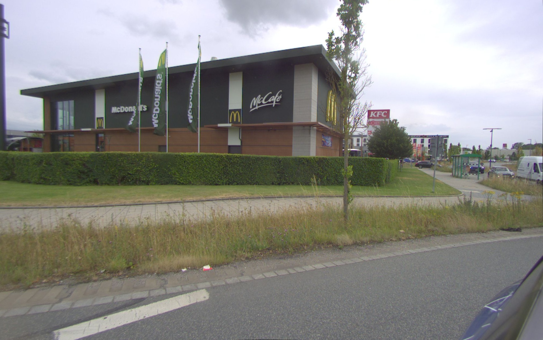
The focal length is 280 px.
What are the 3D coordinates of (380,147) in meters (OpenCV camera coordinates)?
(14.92, -2.48, 37.05)

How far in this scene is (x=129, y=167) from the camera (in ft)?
44.2

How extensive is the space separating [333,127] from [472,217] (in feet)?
15.0

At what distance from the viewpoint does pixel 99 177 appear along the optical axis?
13272 mm

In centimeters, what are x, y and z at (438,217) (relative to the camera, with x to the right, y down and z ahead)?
(442, 127, 728)

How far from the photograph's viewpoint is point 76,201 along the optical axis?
891cm

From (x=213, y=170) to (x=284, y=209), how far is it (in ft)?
26.3

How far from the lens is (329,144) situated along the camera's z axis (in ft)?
90.4

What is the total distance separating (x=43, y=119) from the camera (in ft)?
125

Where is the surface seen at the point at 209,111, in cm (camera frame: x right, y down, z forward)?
(-552, -497, 2632)

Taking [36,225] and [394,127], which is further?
[394,127]

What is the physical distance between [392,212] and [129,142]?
30.7 metres

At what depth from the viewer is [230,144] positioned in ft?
83.2

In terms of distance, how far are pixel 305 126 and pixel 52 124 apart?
1410 inches

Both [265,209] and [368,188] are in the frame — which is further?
[368,188]

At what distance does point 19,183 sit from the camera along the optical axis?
42.4ft

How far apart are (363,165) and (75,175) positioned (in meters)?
15.2

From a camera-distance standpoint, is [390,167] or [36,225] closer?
[36,225]

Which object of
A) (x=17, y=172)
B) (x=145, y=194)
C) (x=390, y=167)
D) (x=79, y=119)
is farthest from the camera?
(x=79, y=119)

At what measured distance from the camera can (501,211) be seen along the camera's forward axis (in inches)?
292

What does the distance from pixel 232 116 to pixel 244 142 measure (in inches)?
101

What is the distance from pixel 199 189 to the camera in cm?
1178

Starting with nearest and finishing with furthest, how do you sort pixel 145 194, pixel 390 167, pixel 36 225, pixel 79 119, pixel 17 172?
pixel 36 225, pixel 145 194, pixel 17 172, pixel 390 167, pixel 79 119
